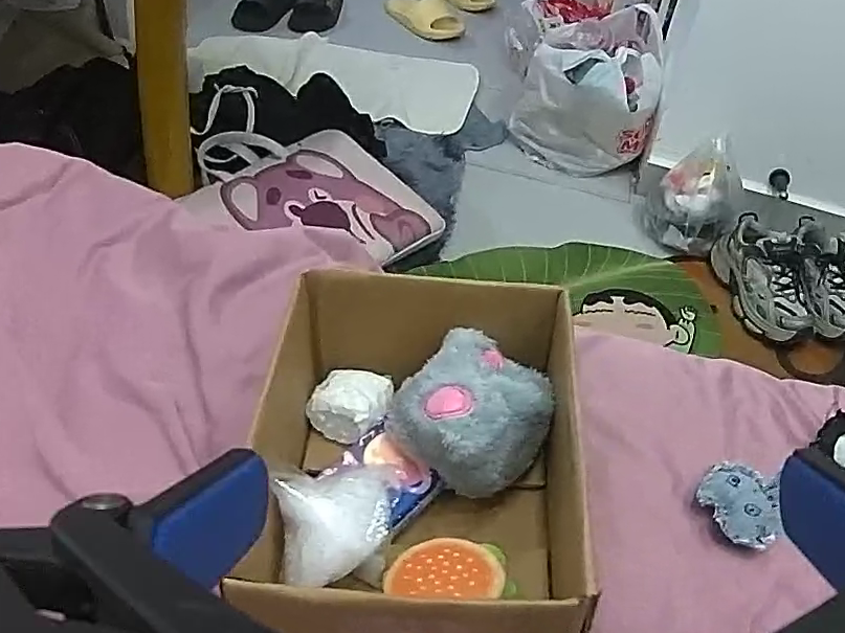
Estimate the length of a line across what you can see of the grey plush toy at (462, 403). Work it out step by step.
True size ≈ 7.6 cm
Endpoints: (420, 368), (532, 461)
Apparent size = √((532 - 420)² + (461 - 368)²) = 146 px
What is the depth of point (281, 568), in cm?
35.5
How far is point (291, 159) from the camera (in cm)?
120.3
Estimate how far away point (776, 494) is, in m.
0.465
